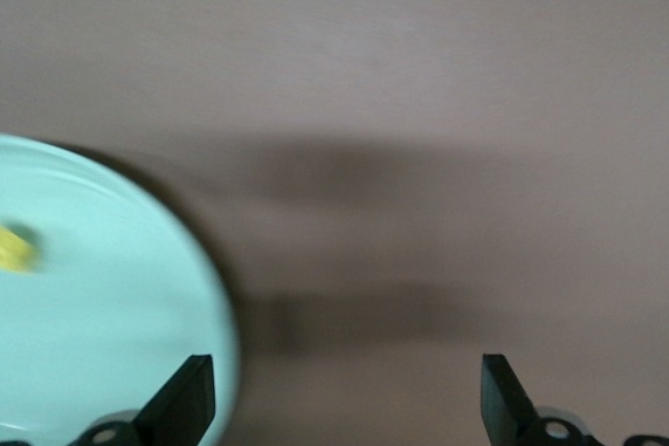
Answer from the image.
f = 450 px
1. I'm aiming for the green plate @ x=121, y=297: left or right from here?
Easy: left.
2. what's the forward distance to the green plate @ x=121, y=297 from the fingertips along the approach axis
The green plate @ x=121, y=297 is 6.1cm ahead.
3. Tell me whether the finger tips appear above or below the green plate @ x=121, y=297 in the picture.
The finger tips appear below the green plate @ x=121, y=297 in the picture.
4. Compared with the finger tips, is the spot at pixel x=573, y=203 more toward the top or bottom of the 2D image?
The spot at pixel x=573, y=203 is nearer the top of the 2D image than the finger tips.
